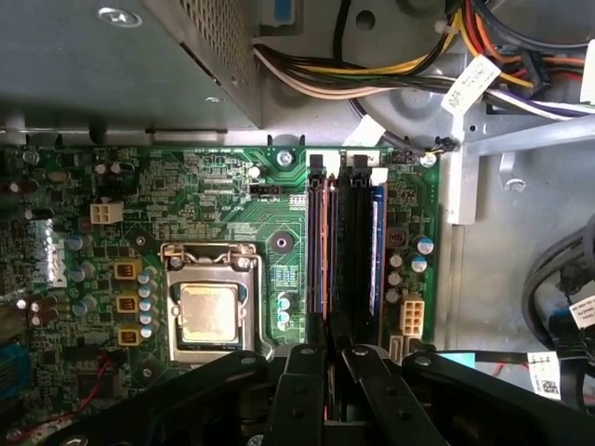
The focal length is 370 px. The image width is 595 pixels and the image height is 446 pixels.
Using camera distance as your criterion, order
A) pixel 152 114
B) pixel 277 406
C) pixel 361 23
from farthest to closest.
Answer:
pixel 361 23, pixel 152 114, pixel 277 406

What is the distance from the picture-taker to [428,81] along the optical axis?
0.177 m

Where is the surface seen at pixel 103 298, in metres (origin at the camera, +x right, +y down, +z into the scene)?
(-0.106, 0.039, 0.199)

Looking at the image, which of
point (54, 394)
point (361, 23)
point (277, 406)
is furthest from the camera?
point (54, 394)

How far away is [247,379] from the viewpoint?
0.102 meters

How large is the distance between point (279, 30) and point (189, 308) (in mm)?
151

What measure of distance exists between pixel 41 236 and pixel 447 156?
220 millimetres

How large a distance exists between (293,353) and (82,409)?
16.1 centimetres

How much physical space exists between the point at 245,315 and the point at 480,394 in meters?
0.126

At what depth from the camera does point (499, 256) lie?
0.207 meters

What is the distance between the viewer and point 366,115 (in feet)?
0.604

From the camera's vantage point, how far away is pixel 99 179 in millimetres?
189

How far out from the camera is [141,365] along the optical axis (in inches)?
8.00

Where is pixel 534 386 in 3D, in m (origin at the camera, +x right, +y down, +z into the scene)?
(0.116, 0.078, 0.179)

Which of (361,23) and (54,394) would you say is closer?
(361,23)

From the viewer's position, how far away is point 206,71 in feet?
0.297

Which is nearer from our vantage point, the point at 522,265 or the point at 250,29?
the point at 250,29

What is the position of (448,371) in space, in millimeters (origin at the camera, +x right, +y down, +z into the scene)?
(43, 41, 104)

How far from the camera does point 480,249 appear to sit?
207 mm

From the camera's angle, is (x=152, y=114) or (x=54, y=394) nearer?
(x=152, y=114)

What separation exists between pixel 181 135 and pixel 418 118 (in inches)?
4.89

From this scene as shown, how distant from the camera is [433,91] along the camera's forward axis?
17.8 cm

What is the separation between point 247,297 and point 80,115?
114mm
